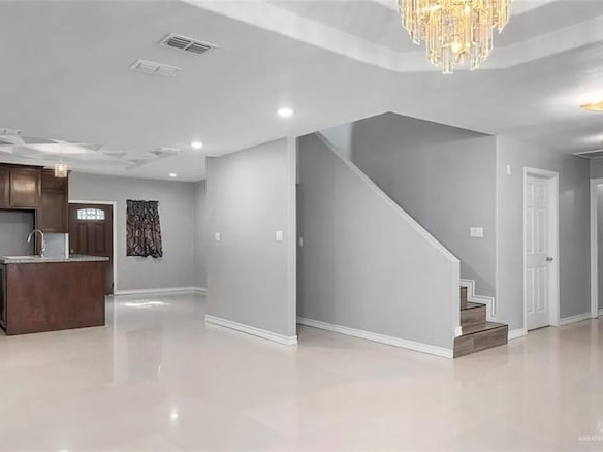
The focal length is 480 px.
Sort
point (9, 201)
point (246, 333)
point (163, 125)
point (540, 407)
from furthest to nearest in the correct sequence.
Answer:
point (9, 201) → point (246, 333) → point (163, 125) → point (540, 407)

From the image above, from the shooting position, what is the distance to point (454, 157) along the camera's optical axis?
6054mm

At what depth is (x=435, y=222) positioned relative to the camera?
20.7 feet

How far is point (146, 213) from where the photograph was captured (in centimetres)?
1032

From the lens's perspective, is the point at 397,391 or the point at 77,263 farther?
the point at 77,263

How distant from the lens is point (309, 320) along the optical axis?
6776mm

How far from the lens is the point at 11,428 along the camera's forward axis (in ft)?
10.3

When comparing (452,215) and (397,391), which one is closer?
(397,391)

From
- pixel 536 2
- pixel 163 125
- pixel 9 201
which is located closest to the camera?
pixel 536 2

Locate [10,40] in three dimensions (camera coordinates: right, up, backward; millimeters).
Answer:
(-1726, 1101, -2896)

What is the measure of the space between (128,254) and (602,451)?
909 centimetres

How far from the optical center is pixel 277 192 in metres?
5.92

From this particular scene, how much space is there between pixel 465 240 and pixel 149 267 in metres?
6.94

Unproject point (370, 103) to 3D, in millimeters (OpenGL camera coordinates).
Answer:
(606, 1079, -4258)

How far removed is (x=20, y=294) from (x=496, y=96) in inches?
237

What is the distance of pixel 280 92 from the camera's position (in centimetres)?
393

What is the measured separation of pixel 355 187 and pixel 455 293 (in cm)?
183

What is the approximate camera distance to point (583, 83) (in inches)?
149

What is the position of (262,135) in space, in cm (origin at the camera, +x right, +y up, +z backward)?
(-45, 106, -566)

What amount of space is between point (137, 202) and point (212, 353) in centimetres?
597

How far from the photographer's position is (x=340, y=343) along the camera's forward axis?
563 cm

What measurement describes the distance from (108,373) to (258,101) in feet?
9.24

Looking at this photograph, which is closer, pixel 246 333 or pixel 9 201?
pixel 246 333
